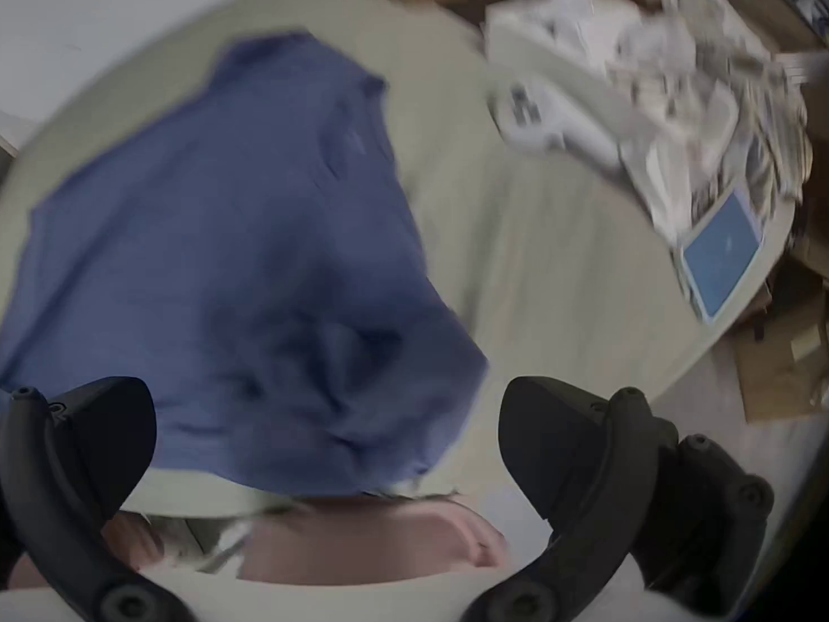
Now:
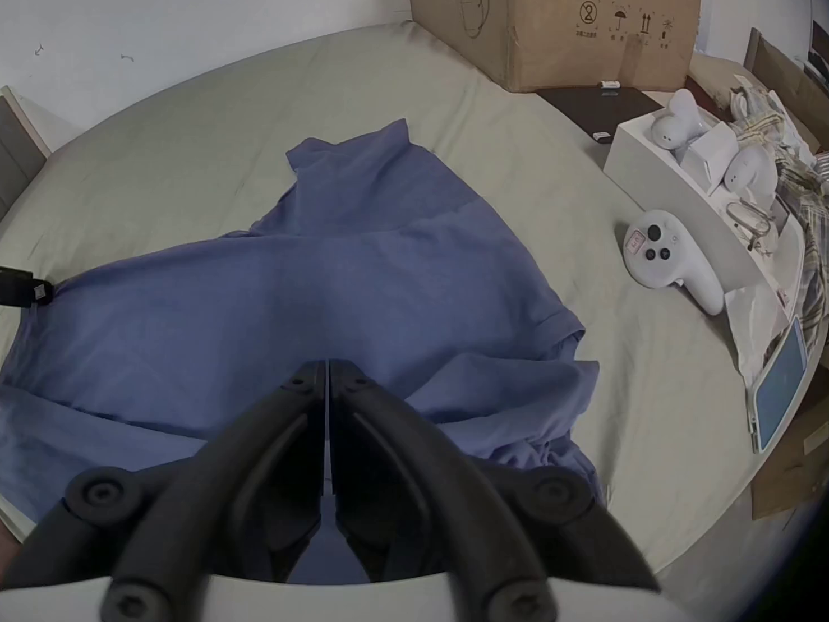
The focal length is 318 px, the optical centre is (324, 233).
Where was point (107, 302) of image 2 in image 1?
[74, 245]
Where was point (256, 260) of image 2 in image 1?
[176, 179]
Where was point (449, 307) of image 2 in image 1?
[316, 181]
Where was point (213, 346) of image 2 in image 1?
[147, 250]
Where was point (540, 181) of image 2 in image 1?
[416, 74]
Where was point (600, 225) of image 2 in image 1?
[474, 102]
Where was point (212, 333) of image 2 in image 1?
[147, 241]
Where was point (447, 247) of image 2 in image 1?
[318, 137]
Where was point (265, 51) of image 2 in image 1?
[197, 13]
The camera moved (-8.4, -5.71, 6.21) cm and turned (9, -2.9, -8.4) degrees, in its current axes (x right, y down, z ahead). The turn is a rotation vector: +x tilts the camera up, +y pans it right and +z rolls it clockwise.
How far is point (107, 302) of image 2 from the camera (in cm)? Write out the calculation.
Same point in image 1: (74, 245)
Lens distortion: too large to triangulate
Depth by eye ≈ 31.2 cm
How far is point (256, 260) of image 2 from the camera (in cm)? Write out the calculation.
Same point in image 1: (176, 179)
Lens distortion: too large to triangulate
Depth by eye ≈ 29.8 cm
